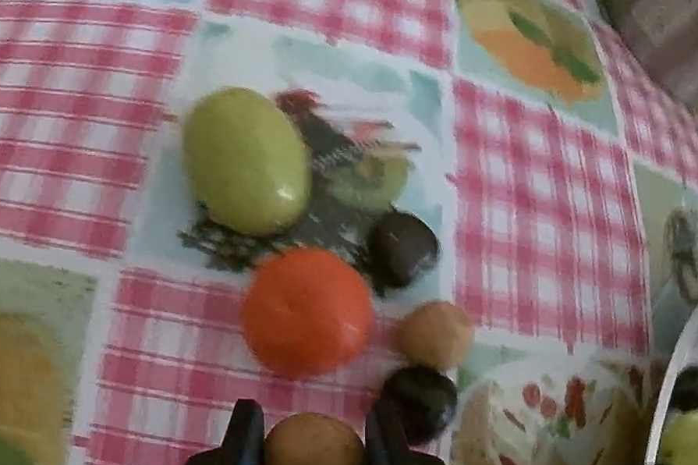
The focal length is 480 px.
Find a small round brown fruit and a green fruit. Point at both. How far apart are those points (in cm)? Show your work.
Small round brown fruit: at (315, 461), depth ≈ 10.4 cm
Green fruit: at (246, 158), depth ≈ 13.8 cm
Difference across the image ≈ 8.0 cm
Depth difference = 13.8 - 10.4 = 3.4 cm
Straight-line distance = √(difference across the image² + depth difference²) = √(8.0² + 3.4²) = 8.7 cm
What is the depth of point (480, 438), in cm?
16.6
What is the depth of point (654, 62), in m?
0.259
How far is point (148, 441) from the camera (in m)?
0.142
